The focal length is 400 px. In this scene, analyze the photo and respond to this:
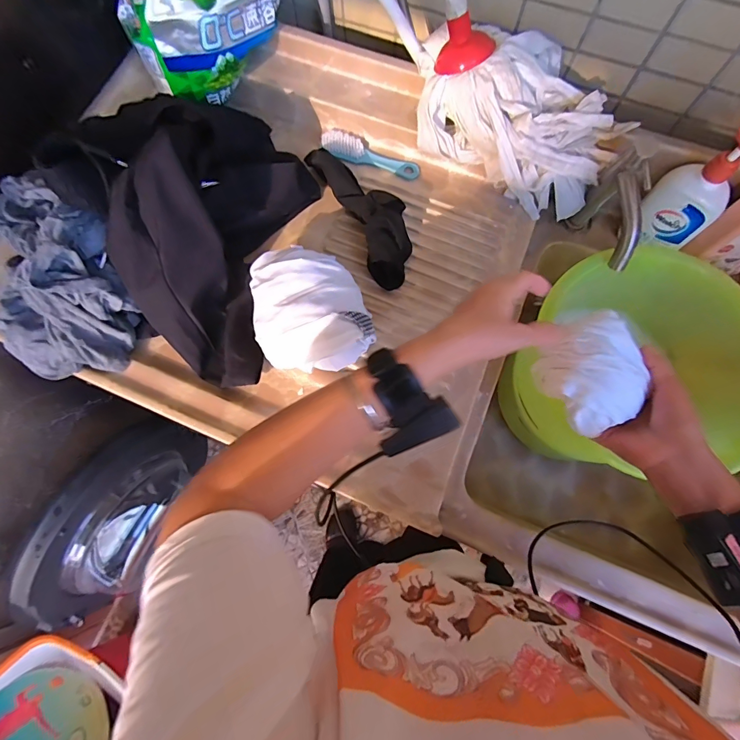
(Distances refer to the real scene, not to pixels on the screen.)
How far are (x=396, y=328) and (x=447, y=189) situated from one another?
0.260 m

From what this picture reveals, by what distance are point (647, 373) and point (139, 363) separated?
0.591 meters

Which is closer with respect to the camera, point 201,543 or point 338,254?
point 201,543

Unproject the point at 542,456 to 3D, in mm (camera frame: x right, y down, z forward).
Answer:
(340, 171, 790)

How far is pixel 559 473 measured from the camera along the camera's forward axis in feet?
2.572

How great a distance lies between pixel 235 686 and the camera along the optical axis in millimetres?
171

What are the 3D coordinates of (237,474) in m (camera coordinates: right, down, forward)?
(-0.093, 0.073, 0.281)

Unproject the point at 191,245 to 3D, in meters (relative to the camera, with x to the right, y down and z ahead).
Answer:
(-0.208, -0.145, 0.464)

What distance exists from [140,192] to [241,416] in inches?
10.88

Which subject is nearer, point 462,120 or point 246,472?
point 246,472

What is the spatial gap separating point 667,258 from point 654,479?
14.18 inches

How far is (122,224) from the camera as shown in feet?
1.469

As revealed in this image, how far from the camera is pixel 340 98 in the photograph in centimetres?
63.1

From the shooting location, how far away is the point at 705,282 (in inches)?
22.31

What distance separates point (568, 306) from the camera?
66.0 cm

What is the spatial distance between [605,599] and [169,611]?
1.759 ft

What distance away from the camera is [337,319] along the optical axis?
1.464 ft

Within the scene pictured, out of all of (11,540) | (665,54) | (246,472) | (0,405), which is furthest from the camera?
(11,540)

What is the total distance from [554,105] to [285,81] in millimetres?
412

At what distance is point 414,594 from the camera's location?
0.312 metres

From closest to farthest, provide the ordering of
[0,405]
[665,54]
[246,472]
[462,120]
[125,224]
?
[246,472] → [125,224] → [462,120] → [665,54] → [0,405]

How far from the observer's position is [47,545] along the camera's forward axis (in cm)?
67.4
